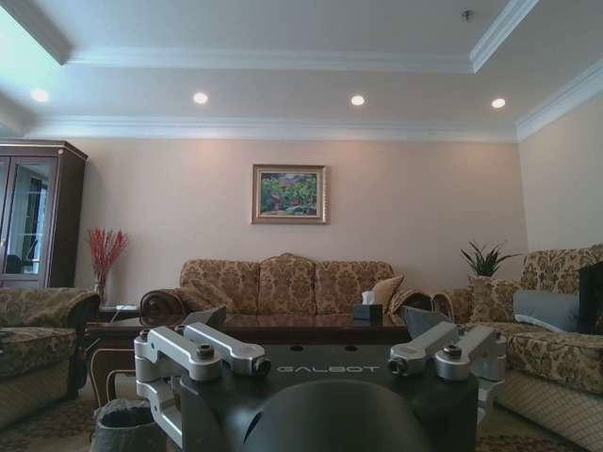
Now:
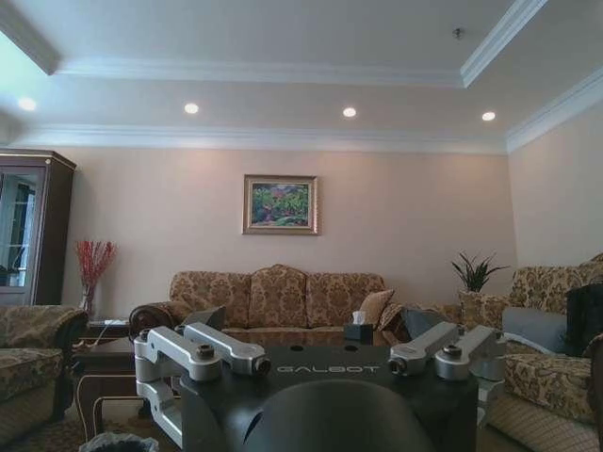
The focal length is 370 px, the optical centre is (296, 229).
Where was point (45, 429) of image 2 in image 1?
[60, 406]
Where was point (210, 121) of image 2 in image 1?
[219, 111]
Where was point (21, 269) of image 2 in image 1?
[34, 260]
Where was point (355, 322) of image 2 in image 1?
[365, 302]
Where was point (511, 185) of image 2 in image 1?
[521, 174]
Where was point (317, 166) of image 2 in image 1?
[326, 155]
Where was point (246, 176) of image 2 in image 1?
[255, 166]
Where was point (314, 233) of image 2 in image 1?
[322, 221]
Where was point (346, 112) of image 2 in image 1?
[354, 100]
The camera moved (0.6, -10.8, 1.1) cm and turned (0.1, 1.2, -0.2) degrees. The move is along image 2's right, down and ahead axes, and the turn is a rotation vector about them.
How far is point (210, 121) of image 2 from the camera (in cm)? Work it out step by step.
Match in image 1: (219, 111)
Lens distortion: small
With the camera's turn undone = (219, 111) rotated by (-0.1, -1.2, 0.2) degrees = (211, 111)
Disparity in y = 111 - 121 = -10 px
Pixels from centre = 111 - 229 = -118 px
Depth = (focal length * move down - pixels from centre * move ahead) / disparity = (370 * (-10.8) - (-118) * 1.1) / (-10) = (-3996 - (-129.8)) / (-10) = -3866.2 / (-10) = 386.6 cm
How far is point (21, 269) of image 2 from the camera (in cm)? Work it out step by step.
Match in image 1: (34, 260)
Lens distortion: small
With the camera's turn undone = (34, 260) rotated by (-0.1, -1.2, 0.2) degrees = (22, 260)
Disparity in y = 260 - 269 = -9 px, too small to triangulate
Depth by eye ~ 330.2 cm
